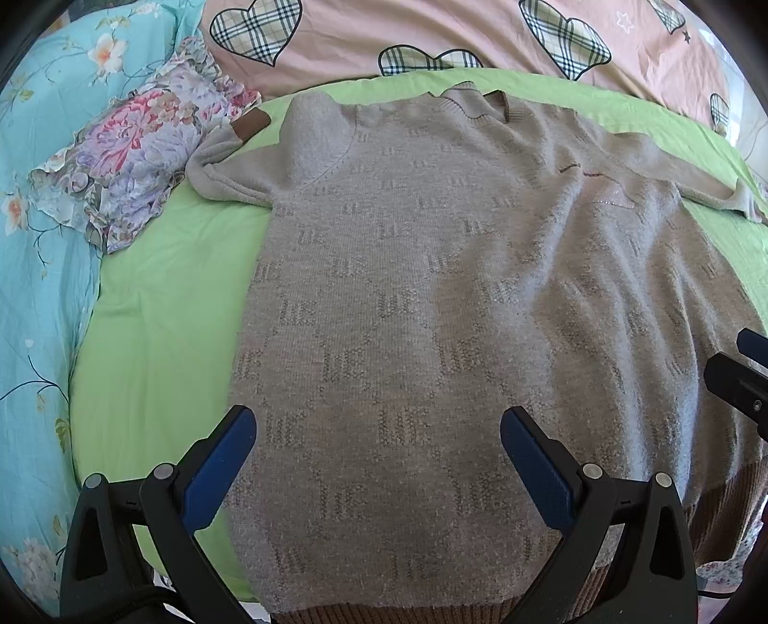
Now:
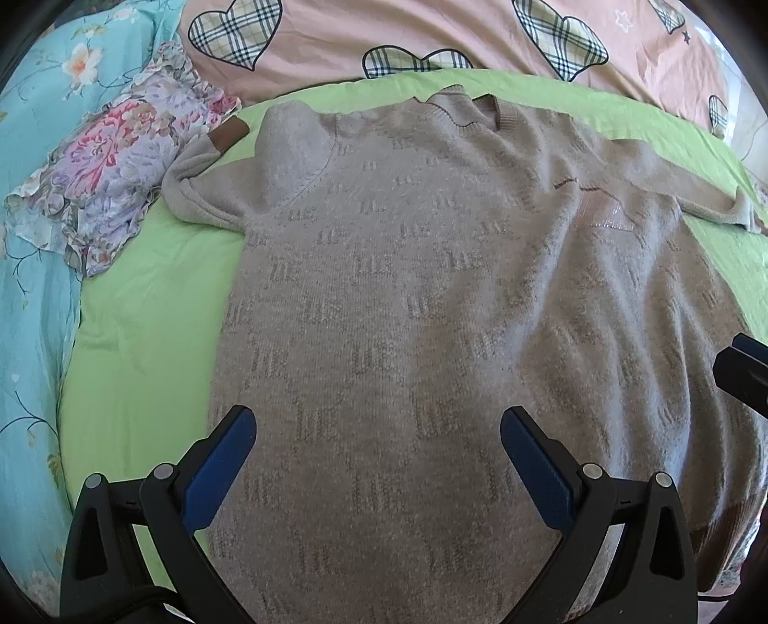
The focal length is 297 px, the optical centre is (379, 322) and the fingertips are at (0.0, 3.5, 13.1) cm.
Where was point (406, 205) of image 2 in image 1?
[423, 183]
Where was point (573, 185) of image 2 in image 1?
[577, 169]
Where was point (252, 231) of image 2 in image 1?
[280, 204]
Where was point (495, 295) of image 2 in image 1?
[508, 254]
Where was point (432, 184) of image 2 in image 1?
[446, 166]
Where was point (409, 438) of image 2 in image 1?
[433, 372]
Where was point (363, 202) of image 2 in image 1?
[384, 181]
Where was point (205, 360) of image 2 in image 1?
[232, 315]
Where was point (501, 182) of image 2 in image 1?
[510, 166]
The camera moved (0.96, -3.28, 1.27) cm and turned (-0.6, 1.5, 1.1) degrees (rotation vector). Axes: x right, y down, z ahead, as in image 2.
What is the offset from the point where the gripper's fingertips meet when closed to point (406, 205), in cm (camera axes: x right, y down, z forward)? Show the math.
In image 1: (423, 183)
Lens distortion: too large to triangulate
Depth by eye ≈ 23.4 cm
Right of the camera ≈ 2.3 cm
Down from the camera ≈ -9.7 cm
Offset = (right, down, depth) - fingertips = (2.3, -9.7, 23.4) - (0.0, 3.5, 13.1) = (2.3, -13.2, 10.3) cm
Is that point where the fingertips would close? no
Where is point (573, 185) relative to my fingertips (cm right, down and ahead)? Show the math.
In image 1: (577, 169)
Lens distortion: too large to triangulate
Depth by eye ≈ 21.8 cm
Right of the camera ≈ 18.8 cm
Down from the camera ≈ -13.2 cm
Offset = (right, down, depth) - fingertips = (18.8, -13.2, 21.8) - (0.0, 3.5, 13.1) = (18.8, -16.7, 8.7) cm
Is that point where the fingertips would close? no
